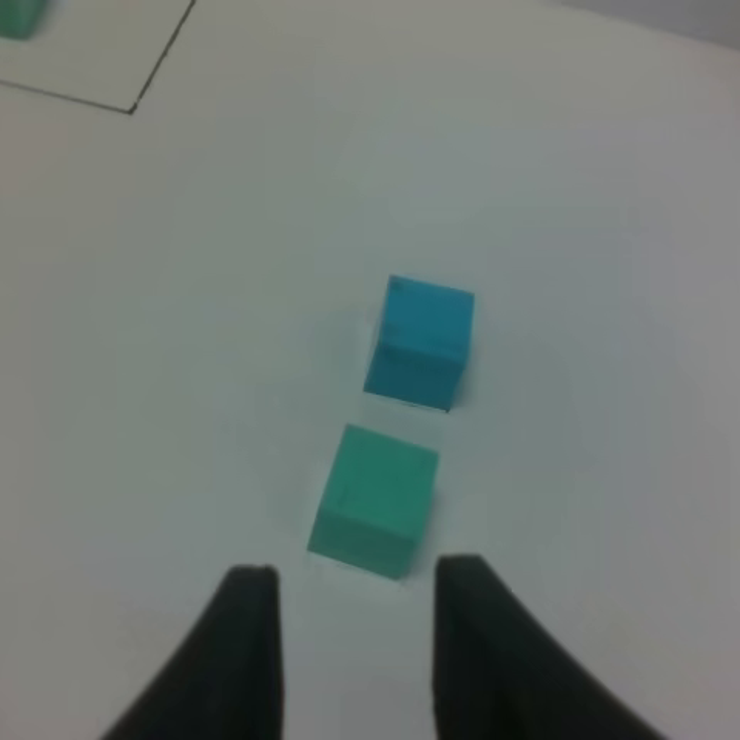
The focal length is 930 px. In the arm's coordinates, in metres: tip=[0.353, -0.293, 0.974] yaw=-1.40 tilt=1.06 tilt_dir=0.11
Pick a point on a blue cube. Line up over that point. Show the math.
Blue cube: at (424, 338)
Going straight down, the gripper lands: below the image
Gap right in the image ≈ 0.064 m
Gap up in the image ≈ 0.214 m
Image right, in the arm's axes = (cos(yaw), sin(yaw)) = (cos(-1.40), sin(-1.40)) = (0.170, -0.985)
Image up, in the arm's axes = (-sin(yaw), cos(yaw)) = (0.985, 0.170)
Move = gap right × image right + gap up × image up = 0.064 × (0.170, -0.985) + 0.214 × (0.985, 0.170) = (0.222, -0.027) m
Goal = tip + move = (0.353, -0.293) + (0.222, -0.027) = (0.575, -0.320) m
Length of the move = √(0.222² + (-0.027)²) = 0.224 m
Lined up before moving (within 0.02 m)? 0.224 ≥ 0.02, so no
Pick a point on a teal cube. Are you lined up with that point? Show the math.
Teal cube: at (376, 500)
Going straight down, the gripper lands: below the image
Gap right in the image ≈ 0.040 m
Gap up in the image ≈ 0.133 m
Image right, in the arm's axes = (cos(yaw), sin(yaw)) = (cos(-1.40), sin(-1.40)) = (0.170, -0.985)
Image up, in the arm's axes = (-sin(yaw), cos(yaw)) = (0.985, 0.170)
Move = gap right × image right + gap up × image up = 0.040 × (0.170, -0.985) + 0.133 × (0.985, 0.170) = (0.138, -0.017) m
Goal = tip + move = (0.353, -0.293) + (0.138, -0.017) = (0.491, -0.310) m
Length of the move = √(0.138² + (-0.017)²) = 0.139 m
Lined up (within 0.02 m)? 0.139 ≥ 0.02, so no
